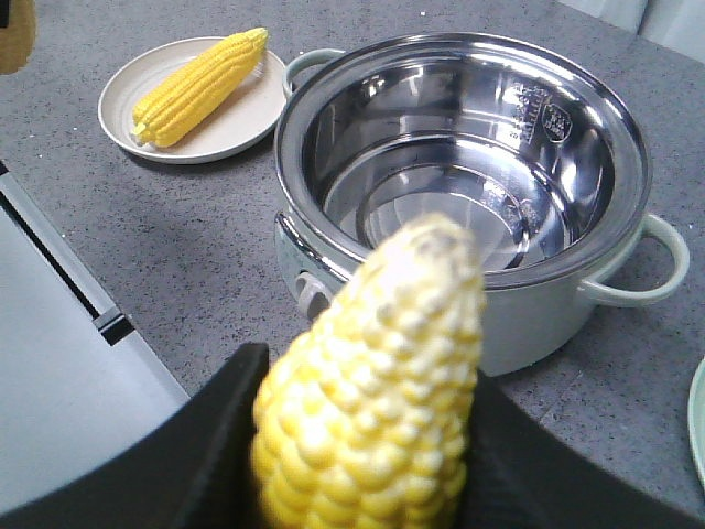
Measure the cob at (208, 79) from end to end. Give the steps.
Physical size: about 18.5 cm
Endpoints: (135, 139), (267, 32)
Apparent size = sqrt((267 - 135)^2 + (139 - 32)^2) = 170 px
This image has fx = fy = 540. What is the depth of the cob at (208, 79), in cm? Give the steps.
Distance = focal length * physical size / apparent size = 540 * 18.5 / 170 = 58.8 cm
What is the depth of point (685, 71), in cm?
60.1
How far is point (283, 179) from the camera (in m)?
0.34
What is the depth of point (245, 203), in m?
0.51
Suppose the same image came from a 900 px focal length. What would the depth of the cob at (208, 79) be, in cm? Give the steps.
Distance = focal length * physical size / apparent size = 900 * 18.5 / 170 = 97.9 cm
